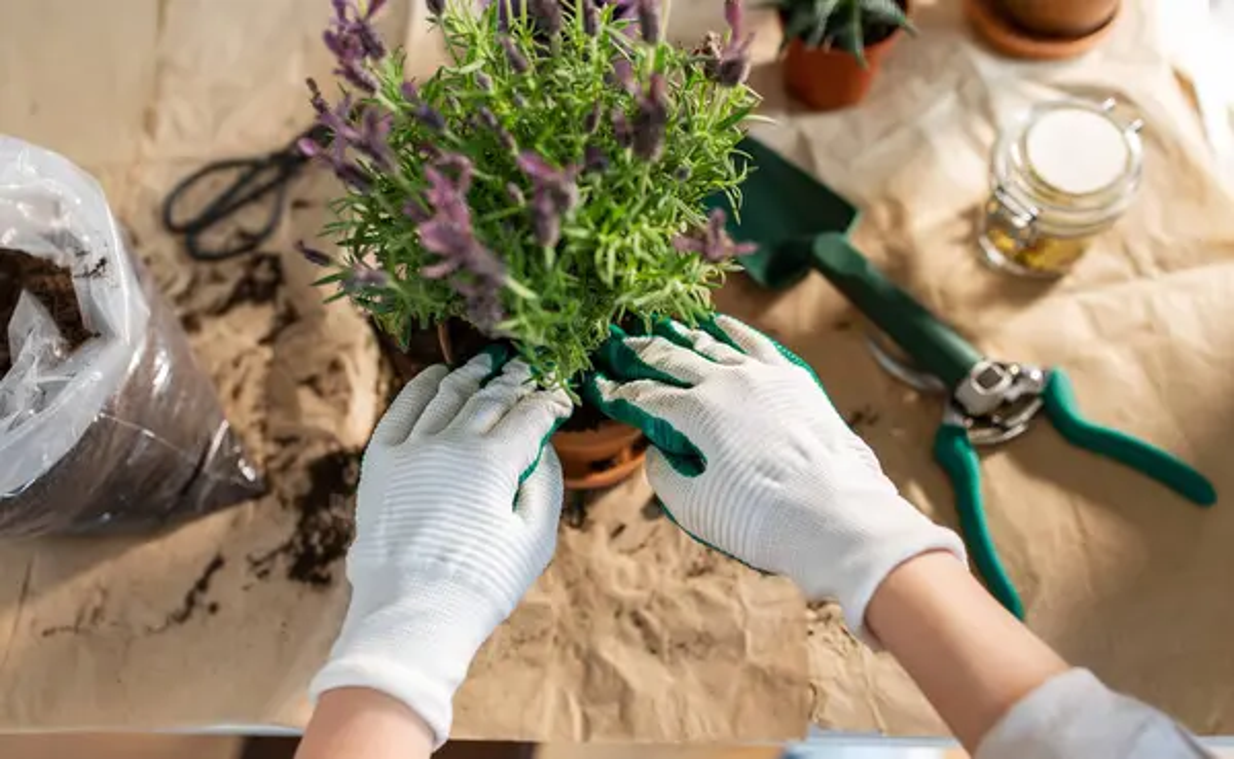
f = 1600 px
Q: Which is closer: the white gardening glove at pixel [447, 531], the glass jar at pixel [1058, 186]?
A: The white gardening glove.
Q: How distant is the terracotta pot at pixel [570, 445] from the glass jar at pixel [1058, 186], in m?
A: 0.360 m.
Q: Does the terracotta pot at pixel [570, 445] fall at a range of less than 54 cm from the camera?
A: No.
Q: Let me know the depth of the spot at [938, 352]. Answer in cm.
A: 99.1 cm.
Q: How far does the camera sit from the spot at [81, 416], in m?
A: 0.863 m.
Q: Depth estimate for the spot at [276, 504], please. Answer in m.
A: 1.012 m.
